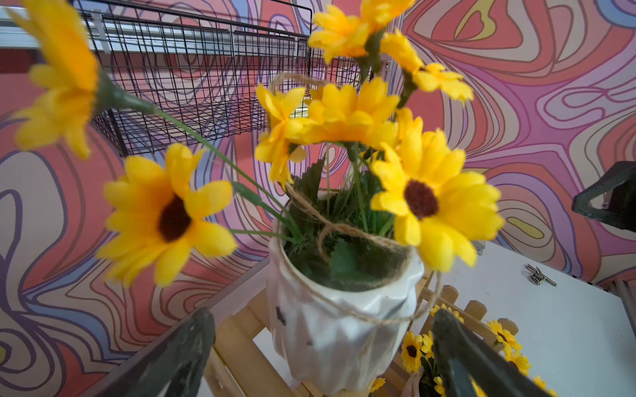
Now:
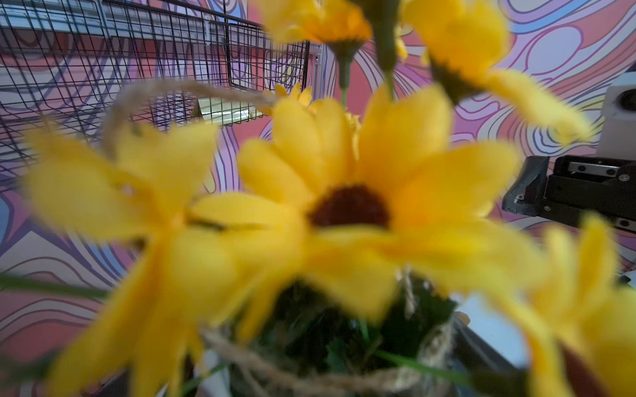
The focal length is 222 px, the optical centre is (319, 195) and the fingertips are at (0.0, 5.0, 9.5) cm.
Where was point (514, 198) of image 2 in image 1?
[591, 201]
